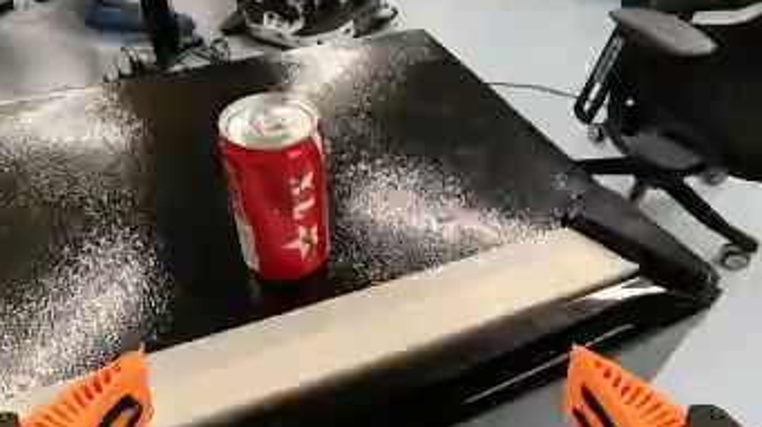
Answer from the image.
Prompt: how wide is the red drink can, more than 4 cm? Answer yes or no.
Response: yes

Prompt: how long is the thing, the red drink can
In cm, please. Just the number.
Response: 11.3

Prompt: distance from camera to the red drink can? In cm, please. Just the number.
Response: 29.1

